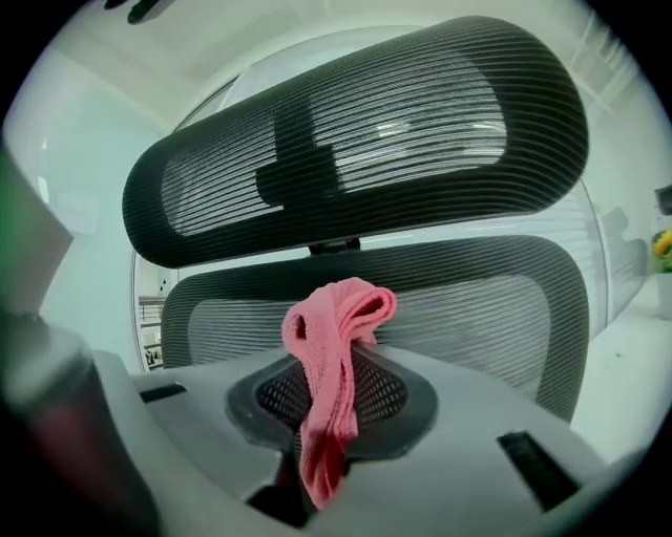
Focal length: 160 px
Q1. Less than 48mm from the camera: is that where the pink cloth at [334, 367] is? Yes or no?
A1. no

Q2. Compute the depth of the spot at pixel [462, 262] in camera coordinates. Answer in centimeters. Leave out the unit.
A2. 12.3

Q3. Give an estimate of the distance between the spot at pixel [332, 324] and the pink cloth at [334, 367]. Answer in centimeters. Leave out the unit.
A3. 2.7

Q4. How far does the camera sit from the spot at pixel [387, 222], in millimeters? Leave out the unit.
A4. 95

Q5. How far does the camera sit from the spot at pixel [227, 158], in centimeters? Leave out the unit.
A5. 10.0

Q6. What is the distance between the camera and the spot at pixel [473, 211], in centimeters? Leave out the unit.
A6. 7.5

